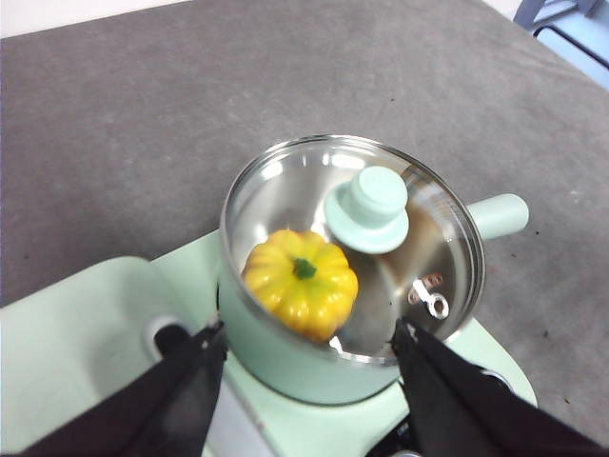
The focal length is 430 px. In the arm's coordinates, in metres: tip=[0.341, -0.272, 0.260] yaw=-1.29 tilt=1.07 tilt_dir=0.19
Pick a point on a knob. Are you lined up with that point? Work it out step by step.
Knob: pixel (368, 208)
Spot straight below the gripper: (274, 447)
Error right in the image ≈ 0.037 m
Error up in the image ≈ 0.096 m
Image right, in the arm's axes = (cos(yaw), sin(yaw)) = (cos(-1.29), sin(-1.29)) = (0.277, -0.961)
Image up, in the arm's axes = (-sin(yaw), cos(yaw)) = (0.961, 0.277)
Move = error right × image right + error up × image up = 0.037 × (0.277, -0.961) + 0.096 × (0.961, 0.277) = (0.103, -0.009) m
New position = tip + move = (0.341, -0.272) + (0.103, -0.009) = (0.444, -0.281) m
Length of the move = √(0.103² + (-0.009)²) = 0.103 m
Lined up (within 0.02 m)? 0.103 ≥ 0.02, so no
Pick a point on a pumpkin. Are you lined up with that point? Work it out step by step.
Pumpkin: pixel (302, 284)
Spot straight below the gripper: (274, 447)
Error right in the image ≈ 0.013 m
Error up in the image ≈ 0.094 m
Image right, in the arm's axes = (cos(yaw), sin(yaw)) = (cos(-1.29), sin(-1.29)) = (0.277, -0.961)
Image up, in the arm's axes = (-sin(yaw), cos(yaw)) = (0.961, 0.277)
Move = error right × image right + error up × image up = 0.013 × (0.277, -0.961) + 0.094 × (0.961, 0.277) = (0.094, 0.014) m
New position = tip + move = (0.341, -0.272) + (0.094, 0.014) = (0.435, -0.258) m
Length of the move = √(0.094² + 0.014²) = 0.095 m
Lined up (within 0.02 m)? 0.095 ≥ 0.02, so no
